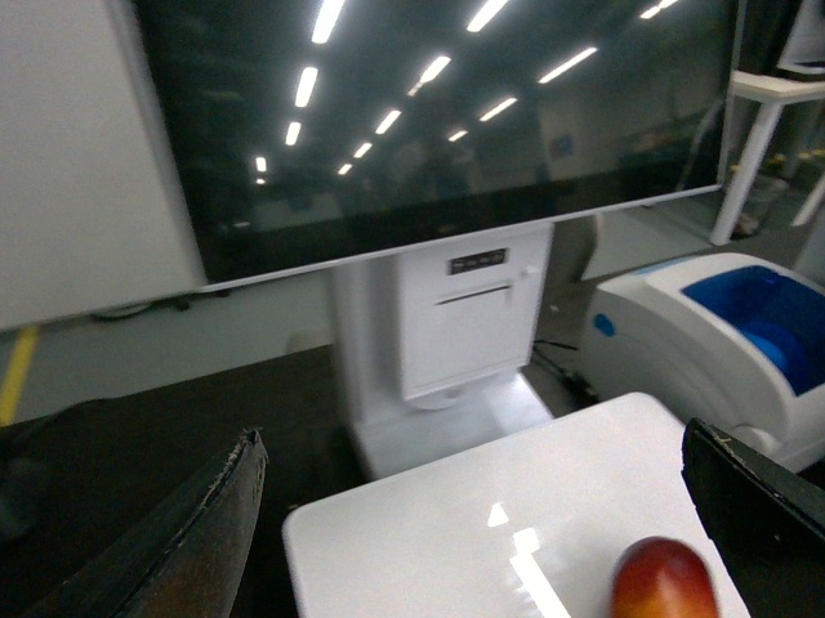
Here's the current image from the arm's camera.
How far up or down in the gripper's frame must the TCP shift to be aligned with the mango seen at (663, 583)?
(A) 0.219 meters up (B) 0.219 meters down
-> (B)
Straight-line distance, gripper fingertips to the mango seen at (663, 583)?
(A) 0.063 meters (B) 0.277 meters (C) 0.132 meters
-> (B)
